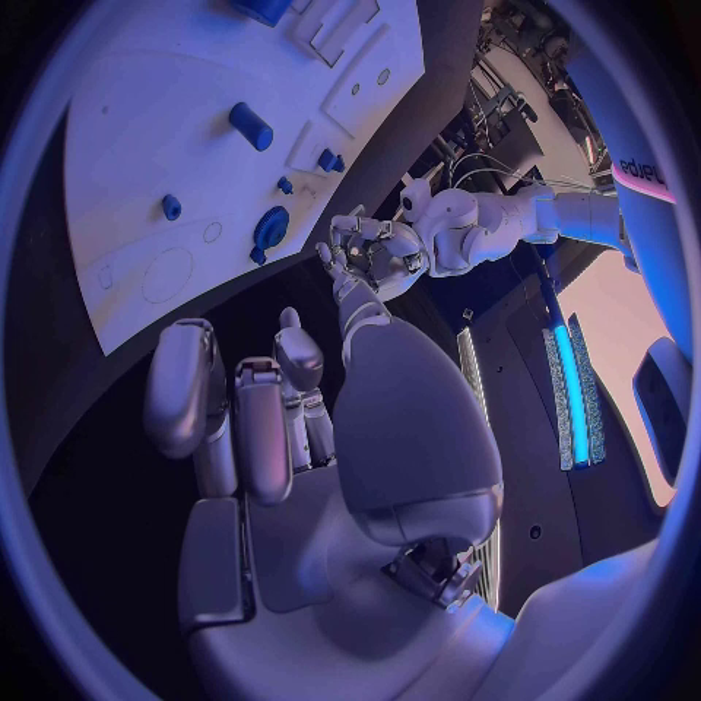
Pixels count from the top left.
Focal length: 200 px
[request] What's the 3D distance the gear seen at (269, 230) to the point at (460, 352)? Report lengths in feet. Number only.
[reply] 10
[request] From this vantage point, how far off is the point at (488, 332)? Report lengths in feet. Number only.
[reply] 8
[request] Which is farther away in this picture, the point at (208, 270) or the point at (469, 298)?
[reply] point at (469, 298)
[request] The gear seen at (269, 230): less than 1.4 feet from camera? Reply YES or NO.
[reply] YES.
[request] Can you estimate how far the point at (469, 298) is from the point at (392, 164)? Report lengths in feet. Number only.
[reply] 10
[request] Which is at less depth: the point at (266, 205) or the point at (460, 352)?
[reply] point at (266, 205)
